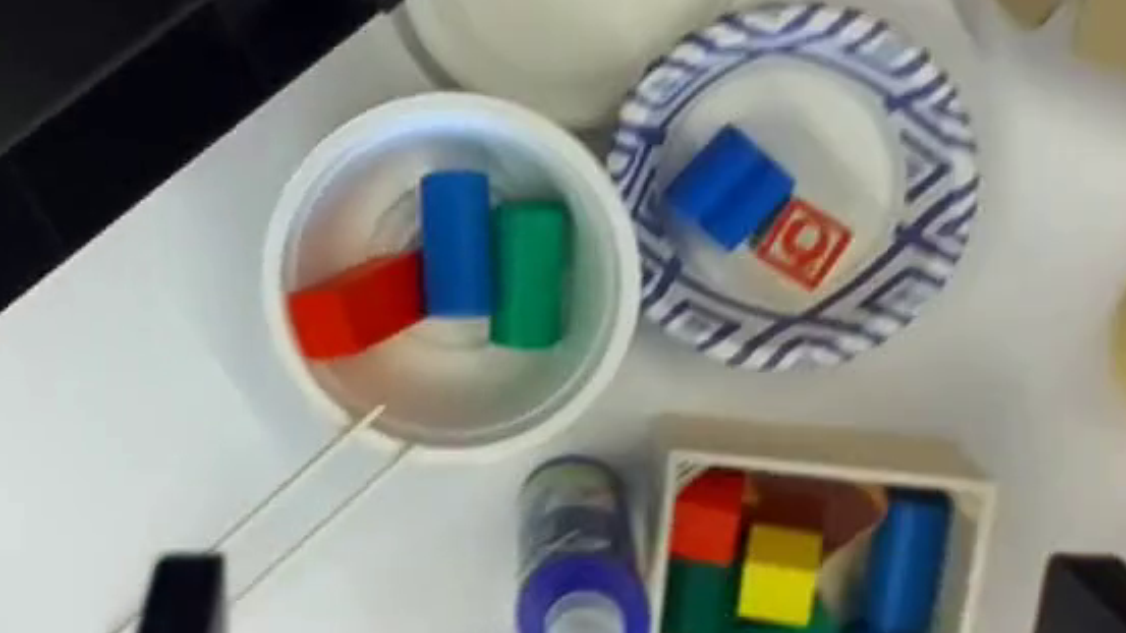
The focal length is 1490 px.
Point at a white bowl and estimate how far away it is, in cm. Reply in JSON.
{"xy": [483, 399], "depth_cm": 66.6}
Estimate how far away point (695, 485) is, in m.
0.663
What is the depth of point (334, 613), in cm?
72.8
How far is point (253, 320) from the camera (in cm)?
69.0
